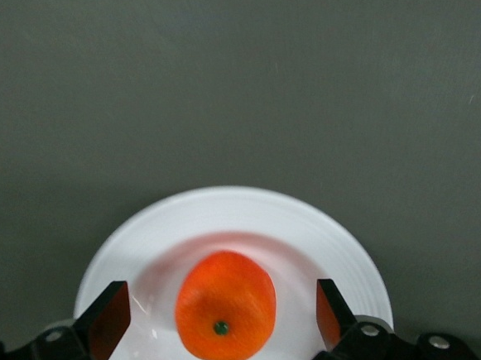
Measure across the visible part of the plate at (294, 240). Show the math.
Actual size: about 21.4 cm
Opposite edges: (82, 280), (382, 280)
Size in pixels = 382 - 82 = 300 px
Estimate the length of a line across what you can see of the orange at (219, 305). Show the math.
Actual size: about 6.2 cm
Opposite edges: (179, 293), (274, 322)
Size in pixels = sqrt((274 - 179)^2 + (322 - 293)^2) = 99 px
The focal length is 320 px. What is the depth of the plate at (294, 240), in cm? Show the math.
Depth = focal length * actual size / size in pixels = 320 * 21.4 / 300 = 22.8 cm
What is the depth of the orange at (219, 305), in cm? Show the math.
Depth = focal length * actual size / size in pixels = 320 * 6.2 / 99 = 20.0 cm
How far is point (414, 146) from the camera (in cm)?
23.6
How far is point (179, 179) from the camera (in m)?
0.240
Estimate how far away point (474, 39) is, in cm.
22.4
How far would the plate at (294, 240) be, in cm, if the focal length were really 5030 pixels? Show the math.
Depth = focal length * actual size / size in pixels = 5030 * 21.4 / 300 = 358.8 cm
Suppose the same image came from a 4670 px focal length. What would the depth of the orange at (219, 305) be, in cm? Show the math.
Depth = focal length * actual size / size in pixels = 4670 * 6.2 / 99 = 292.5 cm
